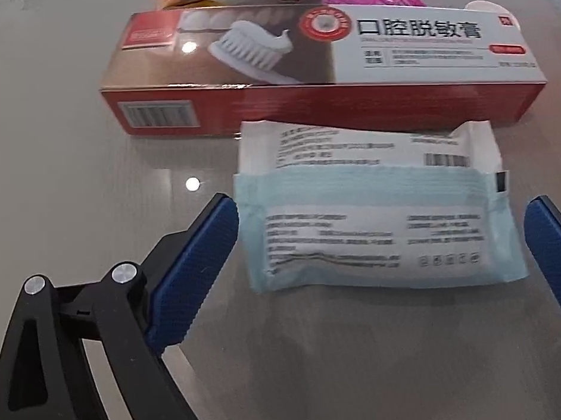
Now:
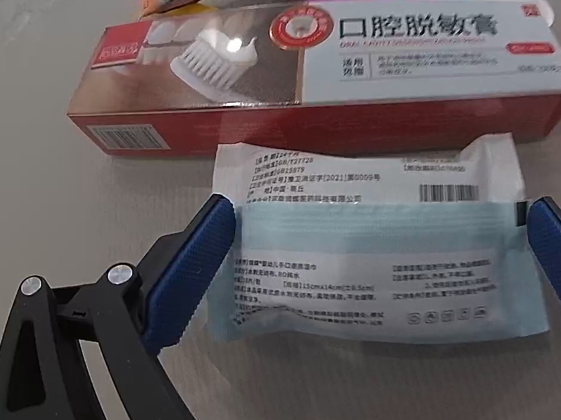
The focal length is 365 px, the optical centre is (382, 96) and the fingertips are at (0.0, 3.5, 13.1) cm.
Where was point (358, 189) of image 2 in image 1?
[377, 155]
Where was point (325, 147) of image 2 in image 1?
[346, 123]
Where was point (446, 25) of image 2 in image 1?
[442, 29]
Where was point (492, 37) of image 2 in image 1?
[478, 39]
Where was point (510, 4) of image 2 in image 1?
[489, 15]
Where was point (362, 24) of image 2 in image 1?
[375, 24]
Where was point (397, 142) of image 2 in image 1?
[404, 120]
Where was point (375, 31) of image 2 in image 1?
[387, 30]
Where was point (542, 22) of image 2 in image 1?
[515, 30]
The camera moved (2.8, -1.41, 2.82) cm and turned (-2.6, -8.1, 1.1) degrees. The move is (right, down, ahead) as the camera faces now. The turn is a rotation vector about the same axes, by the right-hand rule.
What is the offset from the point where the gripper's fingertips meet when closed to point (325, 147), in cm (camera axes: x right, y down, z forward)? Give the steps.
Same point in image 1: (346, 123)
Lens distortion: small
Corrected for the turn = (346, 123) rotated by (2.6, 8.1, -1.1) degrees = (398, 106)
Disparity in x = 398 - 325 = 73 px
Pixels from centre = 398 - 382 = 16 px
Depth = (focal length * move right - pixels from centre * move ahead) / disparity = (365 * 2.8 - 16 * 2.82) / 73 = (1022 - 45.12) / 73 = 976.88 / 73 = 13.4 cm
Right of the camera = (x - centre x) * depth / focal length = (325 - 382) * 13.4 / 365 = -2.1 cm
Down from the camera = (y - centre y) * depth / focal length = (147 - 96) * 13.4 / 365 = 1.9 cm
From the fingertips = (right, down, depth) - fingertips = (-2.1, 1.9, 13.4) - (0.0, 3.5, 13.1) = (-2.1, -1.6, 0.3) cm
Between the fingers? maybe
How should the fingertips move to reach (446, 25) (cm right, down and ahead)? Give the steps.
Same point in image 1: (442, 29)
Lens distortion: small
Corrected for the turn = (442, 29) rotated by (2.6, 8.1, -1.1) degrees = (496, 7)
Disparity in x = 496 - 446 = 50 px
Pixels from centre = 496 - 382 = 114 px
Depth = (focal length * move right - pixels from centre * move ahead) / disparity = (365 * 2.8 - 114 * 2.82) / 50 = (1022 - 321.48) / 50 = 700.52 / 50 = 14.0 cm
Right of the camera = (x - centre x) * depth / focal length = (446 - 382) * 14.0 / 365 = 2.5 cm
Down from the camera = (y - centre y) * depth / focal length = (25 - 96) * 14.0 / 365 = -2.7 cm
From the fingertips = (right, down, depth) - fingertips = (2.5, -2.7, 14.0) - (0.0, 3.5, 13.1) = (2.5, -6.2, 0.9) cm
Between the fingers? no
